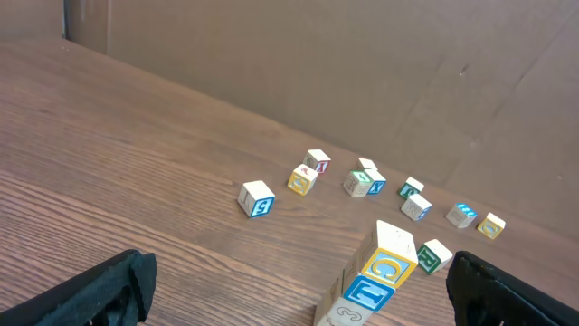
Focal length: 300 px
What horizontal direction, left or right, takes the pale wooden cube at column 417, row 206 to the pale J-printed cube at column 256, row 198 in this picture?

Left

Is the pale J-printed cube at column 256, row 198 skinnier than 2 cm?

Nope

